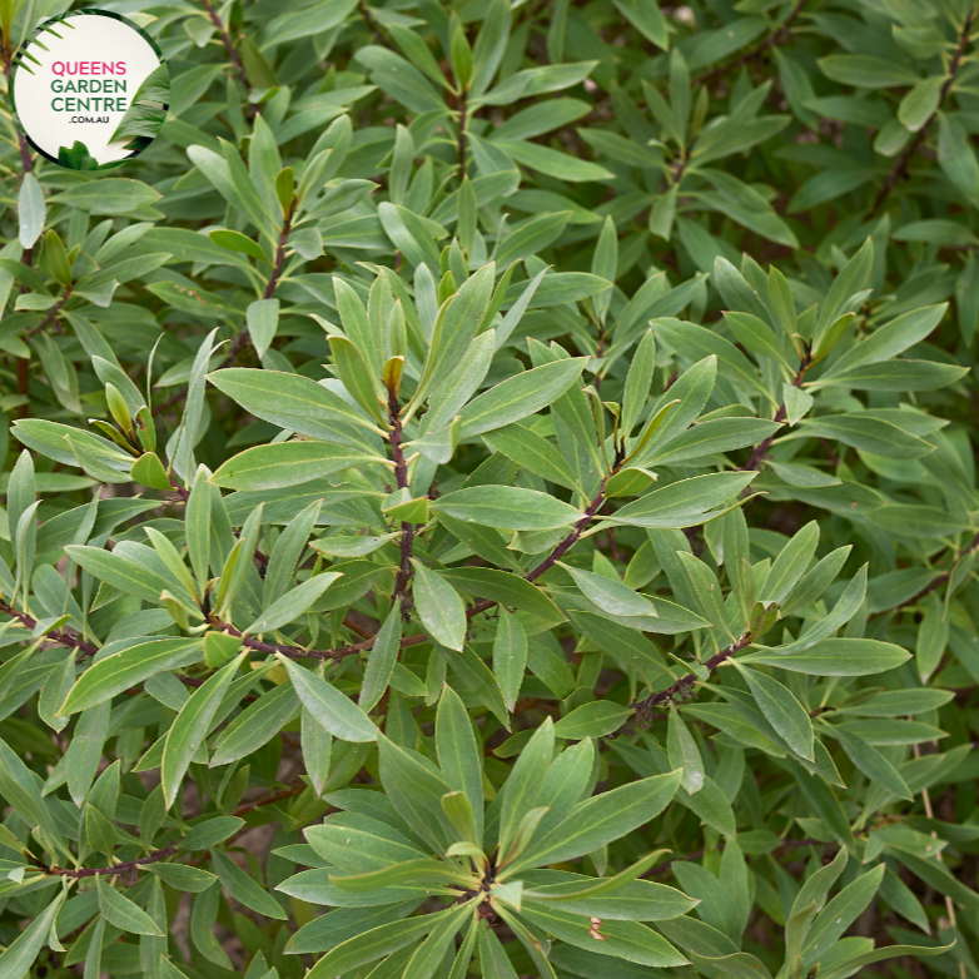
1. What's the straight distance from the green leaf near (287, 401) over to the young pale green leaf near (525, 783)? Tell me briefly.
Estimated: 177 mm.
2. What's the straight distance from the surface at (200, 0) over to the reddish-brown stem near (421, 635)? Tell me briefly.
Estimated: 422 mm.
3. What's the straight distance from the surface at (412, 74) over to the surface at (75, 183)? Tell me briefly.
Estimated: 211 mm.
